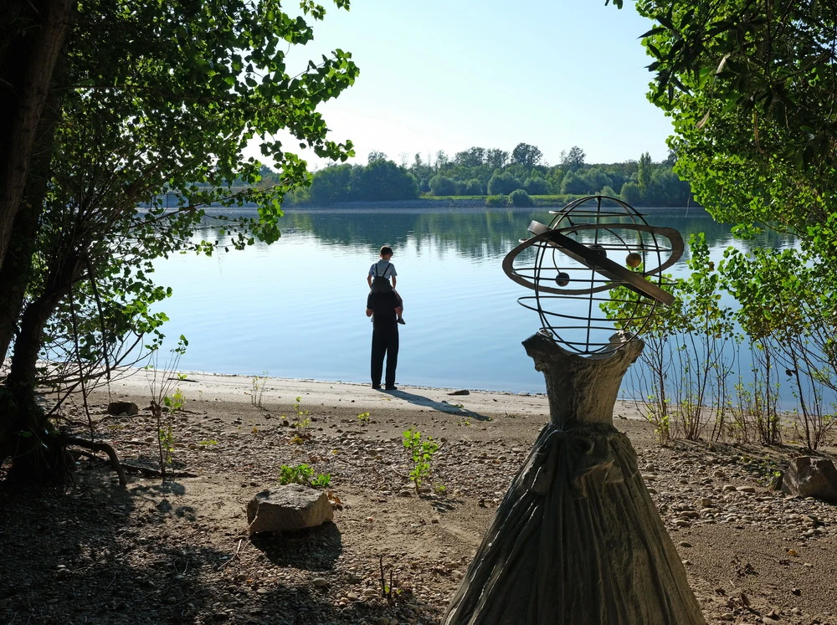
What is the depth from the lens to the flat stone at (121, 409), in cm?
831.2
